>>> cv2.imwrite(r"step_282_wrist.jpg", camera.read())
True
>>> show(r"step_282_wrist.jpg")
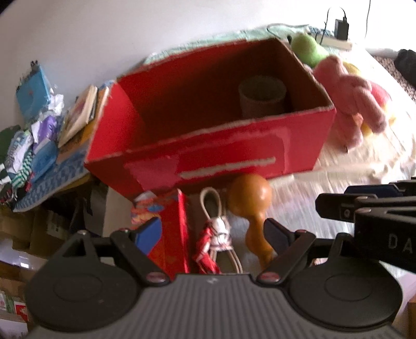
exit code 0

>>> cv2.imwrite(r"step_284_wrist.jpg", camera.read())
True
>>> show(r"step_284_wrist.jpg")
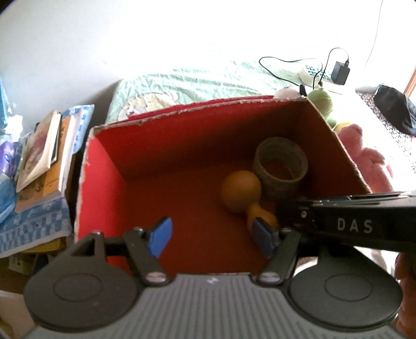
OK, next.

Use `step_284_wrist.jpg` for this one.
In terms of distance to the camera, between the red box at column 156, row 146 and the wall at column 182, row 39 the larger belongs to the wall.
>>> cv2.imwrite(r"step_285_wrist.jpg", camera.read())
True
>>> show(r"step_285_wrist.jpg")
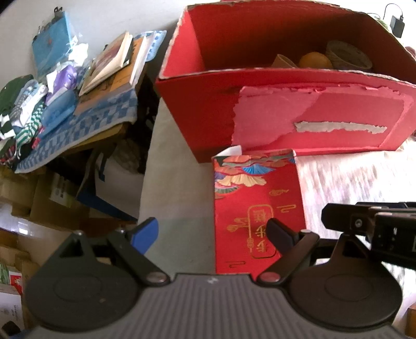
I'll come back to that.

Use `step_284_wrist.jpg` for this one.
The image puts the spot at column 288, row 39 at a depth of 49 cm.
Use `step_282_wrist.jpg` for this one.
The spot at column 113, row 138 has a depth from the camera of 27 cm.
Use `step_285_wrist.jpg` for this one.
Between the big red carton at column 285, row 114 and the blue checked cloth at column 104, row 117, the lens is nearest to the big red carton.
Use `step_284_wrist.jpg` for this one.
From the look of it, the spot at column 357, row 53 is 47 cm from the camera.
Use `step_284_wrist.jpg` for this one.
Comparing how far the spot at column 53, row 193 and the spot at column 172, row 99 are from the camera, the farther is the spot at column 172, row 99.
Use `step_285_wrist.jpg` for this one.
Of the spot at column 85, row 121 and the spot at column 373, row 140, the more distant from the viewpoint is the spot at column 85, row 121.
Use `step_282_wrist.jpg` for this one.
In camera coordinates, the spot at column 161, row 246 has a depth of 21 cm.
